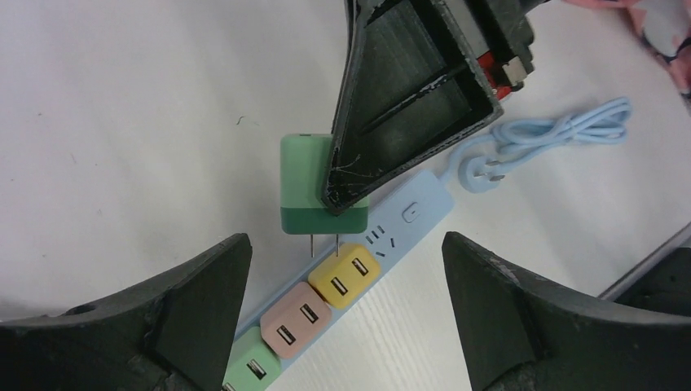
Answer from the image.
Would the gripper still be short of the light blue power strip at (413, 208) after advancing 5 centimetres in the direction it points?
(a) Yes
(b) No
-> (a)
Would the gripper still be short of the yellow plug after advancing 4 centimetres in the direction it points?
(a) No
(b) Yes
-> (a)
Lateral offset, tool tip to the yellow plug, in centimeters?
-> 0.4 centimetres left
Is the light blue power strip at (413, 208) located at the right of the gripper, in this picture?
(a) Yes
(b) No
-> (a)
